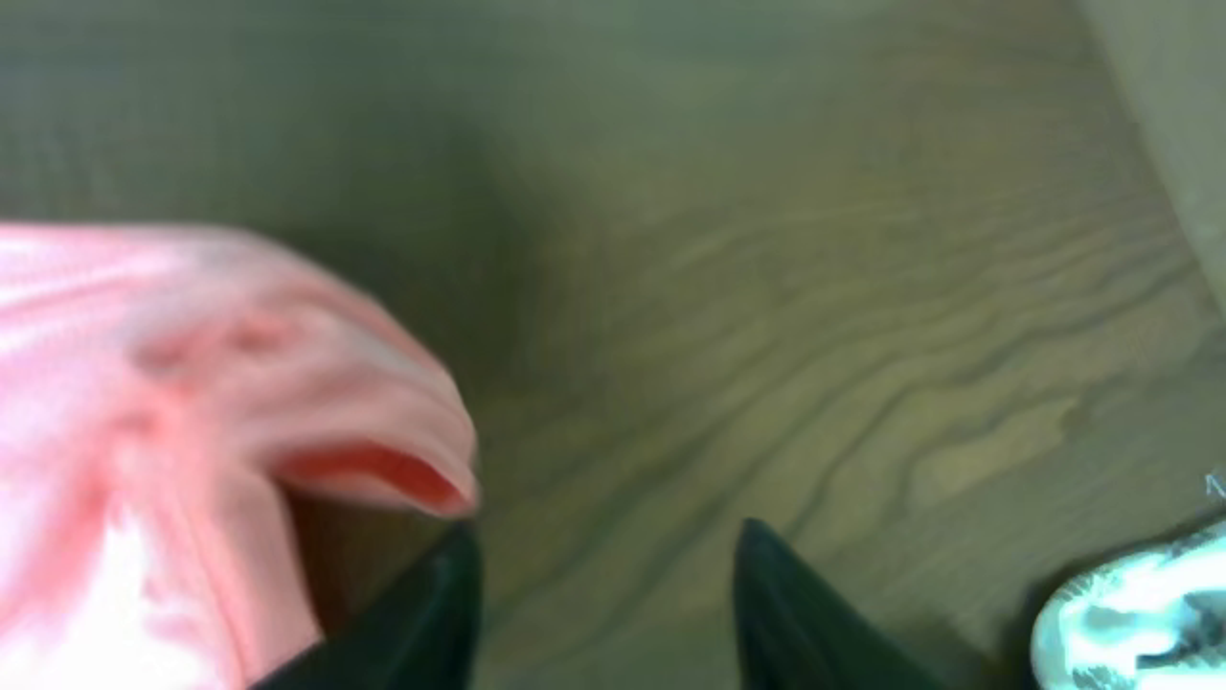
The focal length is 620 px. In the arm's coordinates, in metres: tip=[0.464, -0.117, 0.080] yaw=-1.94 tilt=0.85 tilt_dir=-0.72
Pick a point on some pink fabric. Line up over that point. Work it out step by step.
Pink fabric: pixel (211, 374)
Going straight down, the gripper lands at: (493, 569)
Error right in the picture ~ -0.071 m
Error up in the picture ~ 0.039 m
Picture right, in the arm's axes = (cos(yaw), sin(yaw)) = (cos(-1.94), sin(-1.94)) = (-0.361, -0.933)
Picture up, in the arm's axes = (-sin(yaw), cos(yaw)) = (0.933, -0.361)
Move = error right * picture right + error up * picture up = -0.071 * (-0.361, -0.933) + 0.039 * (0.933, -0.361) = (0.062, 0.052) m
New position = tip + move = (0.464, -0.117) + (0.062, 0.052) = (0.526, -0.065) m
Length of the move = sqrt(0.062**2 + 0.052**2) = 0.081 m
Lined up already (within 0.02 m)? 0.081 >= 0.02, so no
